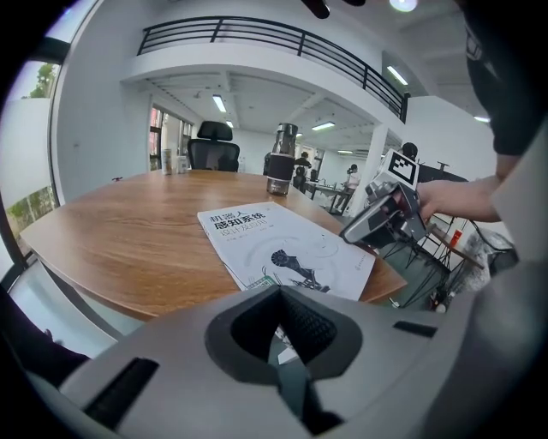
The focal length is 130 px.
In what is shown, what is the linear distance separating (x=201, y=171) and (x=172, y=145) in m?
5.22

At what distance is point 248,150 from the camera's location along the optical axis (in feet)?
16.32

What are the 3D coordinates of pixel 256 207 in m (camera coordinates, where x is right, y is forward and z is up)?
(-0.048, 0.294, 0.031)

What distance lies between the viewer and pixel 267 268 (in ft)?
0.46

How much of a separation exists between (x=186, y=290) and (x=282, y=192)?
0.41 metres

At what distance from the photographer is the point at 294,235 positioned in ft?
0.69

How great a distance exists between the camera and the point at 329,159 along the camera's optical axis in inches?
192.13

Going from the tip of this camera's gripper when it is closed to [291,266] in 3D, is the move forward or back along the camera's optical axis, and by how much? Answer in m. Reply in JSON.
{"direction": "forward", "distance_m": 0.039}

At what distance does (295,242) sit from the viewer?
0.642ft

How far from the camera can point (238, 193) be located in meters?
0.42

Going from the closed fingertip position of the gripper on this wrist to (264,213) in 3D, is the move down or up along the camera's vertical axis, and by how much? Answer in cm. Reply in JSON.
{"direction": "up", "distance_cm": 6.7}

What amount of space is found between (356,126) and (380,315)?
4.76 m

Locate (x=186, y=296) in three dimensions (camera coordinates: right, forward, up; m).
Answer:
(-0.085, 0.096, -0.070)

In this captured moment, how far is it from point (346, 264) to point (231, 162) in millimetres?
1395

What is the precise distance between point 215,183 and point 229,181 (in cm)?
9.8

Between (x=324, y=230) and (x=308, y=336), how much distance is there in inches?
7.88

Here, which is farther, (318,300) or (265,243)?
(265,243)

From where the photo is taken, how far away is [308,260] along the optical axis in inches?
6.41

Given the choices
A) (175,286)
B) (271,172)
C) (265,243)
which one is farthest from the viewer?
(271,172)

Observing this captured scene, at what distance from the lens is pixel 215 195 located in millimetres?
366

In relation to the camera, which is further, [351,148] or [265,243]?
[351,148]

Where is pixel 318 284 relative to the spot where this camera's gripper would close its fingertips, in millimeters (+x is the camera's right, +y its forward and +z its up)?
(36, 20, -16)

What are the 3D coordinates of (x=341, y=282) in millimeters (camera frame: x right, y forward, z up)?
(75, 135, -73)

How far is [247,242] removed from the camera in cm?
17.6

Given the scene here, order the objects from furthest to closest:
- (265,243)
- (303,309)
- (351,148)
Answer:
1. (351,148)
2. (265,243)
3. (303,309)

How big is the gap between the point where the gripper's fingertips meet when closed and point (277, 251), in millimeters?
61
